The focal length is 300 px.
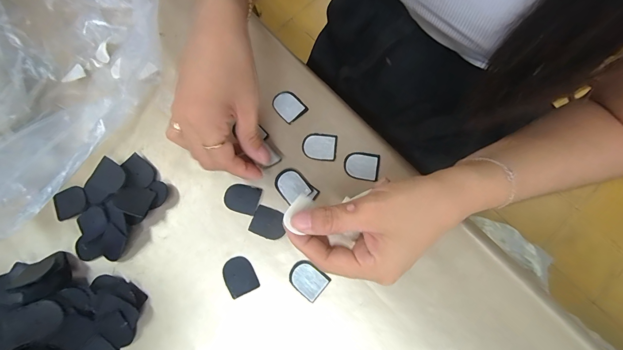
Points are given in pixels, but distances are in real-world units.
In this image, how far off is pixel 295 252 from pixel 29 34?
339 millimetres

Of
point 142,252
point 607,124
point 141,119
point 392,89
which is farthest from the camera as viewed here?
point 392,89

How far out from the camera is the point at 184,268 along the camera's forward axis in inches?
11.15

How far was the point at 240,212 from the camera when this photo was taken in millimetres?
290

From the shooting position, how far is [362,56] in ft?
1.301

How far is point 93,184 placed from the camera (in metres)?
0.290

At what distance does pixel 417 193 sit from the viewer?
19.3 centimetres

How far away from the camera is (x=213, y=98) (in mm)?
219

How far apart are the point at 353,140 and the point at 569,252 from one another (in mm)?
1173

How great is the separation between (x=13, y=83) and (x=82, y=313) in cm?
22.1

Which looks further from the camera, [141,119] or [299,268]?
[141,119]

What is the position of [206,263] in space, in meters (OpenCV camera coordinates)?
(-0.099, 0.084, 0.283)

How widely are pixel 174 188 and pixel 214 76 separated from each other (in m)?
0.134

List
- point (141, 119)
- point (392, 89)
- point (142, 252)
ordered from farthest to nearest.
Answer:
point (392, 89) → point (141, 119) → point (142, 252)

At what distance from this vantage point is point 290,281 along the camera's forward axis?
0.276m

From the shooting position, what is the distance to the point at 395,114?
0.405 meters

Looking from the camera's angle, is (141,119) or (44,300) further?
(141,119)

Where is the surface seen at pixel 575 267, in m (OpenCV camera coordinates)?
(0.888, 0.310, 1.009)

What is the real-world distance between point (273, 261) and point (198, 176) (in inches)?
4.42

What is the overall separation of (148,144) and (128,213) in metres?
0.075

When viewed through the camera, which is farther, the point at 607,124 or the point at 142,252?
the point at 142,252

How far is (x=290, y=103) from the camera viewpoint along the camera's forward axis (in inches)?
12.37

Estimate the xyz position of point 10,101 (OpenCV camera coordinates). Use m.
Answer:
(-0.280, -0.069, 0.280)
